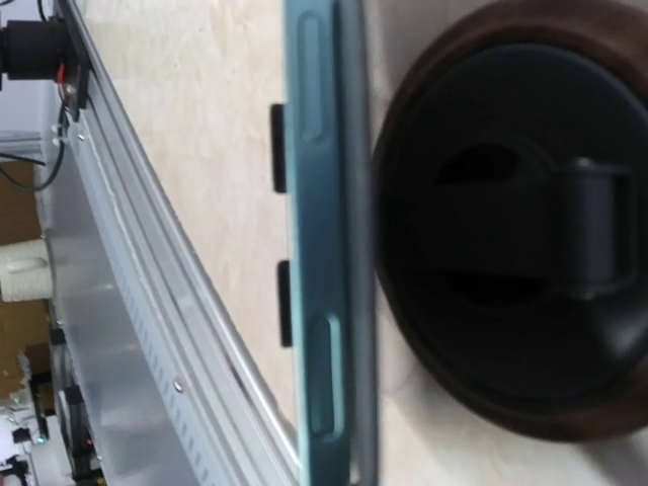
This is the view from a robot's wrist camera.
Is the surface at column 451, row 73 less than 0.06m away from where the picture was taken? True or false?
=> False.
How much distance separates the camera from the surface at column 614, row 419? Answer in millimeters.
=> 84mm.
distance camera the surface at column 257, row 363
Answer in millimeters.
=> 221mm.
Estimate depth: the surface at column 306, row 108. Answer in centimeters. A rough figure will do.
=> 7cm.
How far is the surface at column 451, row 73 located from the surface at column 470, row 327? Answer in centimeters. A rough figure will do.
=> 5cm.
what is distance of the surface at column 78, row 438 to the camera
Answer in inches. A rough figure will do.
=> 30in.
